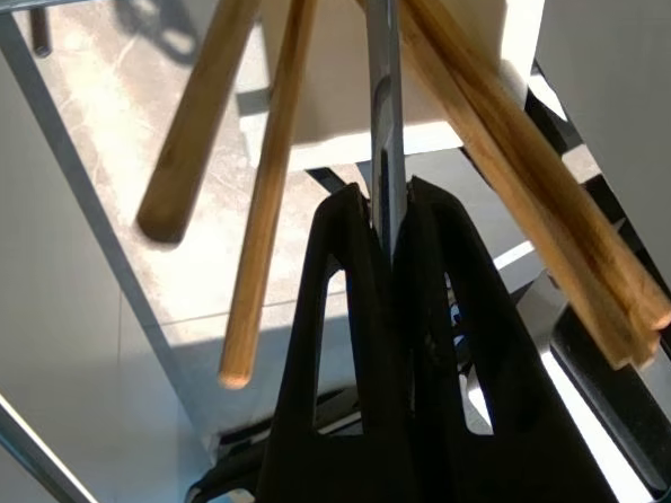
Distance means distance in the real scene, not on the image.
<question>how far pixel (328,139) from pixel (593,263)</question>
<answer>9 centimetres.</answer>
<question>What's the range from the camera to pixel (606,320)?</question>
<answer>16 centimetres.</answer>
<question>Checking: how far is pixel (555,210) from my camera right now?</question>
<answer>17 centimetres.</answer>
<question>depth of pixel (435,38)</question>
<answer>20 centimetres.</answer>
